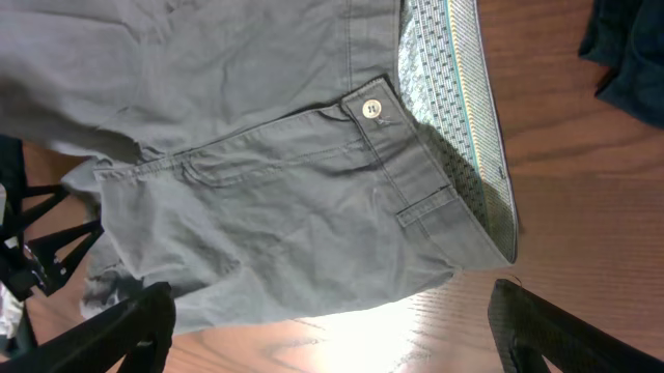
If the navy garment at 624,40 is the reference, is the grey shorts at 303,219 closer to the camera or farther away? Farther.
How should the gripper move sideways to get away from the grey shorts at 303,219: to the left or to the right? Right.
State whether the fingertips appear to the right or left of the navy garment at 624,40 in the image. Left.
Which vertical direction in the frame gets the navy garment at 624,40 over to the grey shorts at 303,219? Down.
